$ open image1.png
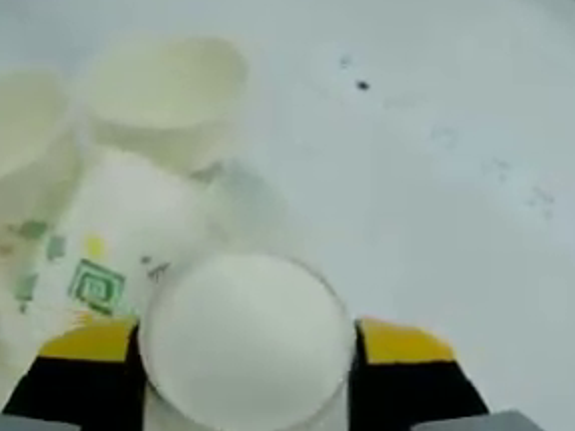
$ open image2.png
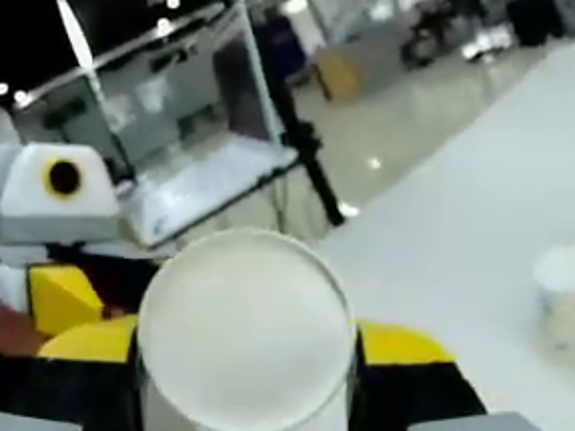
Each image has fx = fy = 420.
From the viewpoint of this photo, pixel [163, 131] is 5269 mm away.
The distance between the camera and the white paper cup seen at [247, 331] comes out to 96 mm.
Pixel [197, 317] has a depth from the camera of 97 mm.
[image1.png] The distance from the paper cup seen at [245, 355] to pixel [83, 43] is 327 mm.
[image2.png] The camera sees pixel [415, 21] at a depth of 4611 mm.
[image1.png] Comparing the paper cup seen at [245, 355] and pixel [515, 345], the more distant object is pixel [515, 345].
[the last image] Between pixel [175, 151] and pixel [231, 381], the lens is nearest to pixel [231, 381].
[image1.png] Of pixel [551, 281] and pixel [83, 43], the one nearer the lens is pixel [551, 281].
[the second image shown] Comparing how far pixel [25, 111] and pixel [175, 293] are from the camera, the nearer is pixel [175, 293].
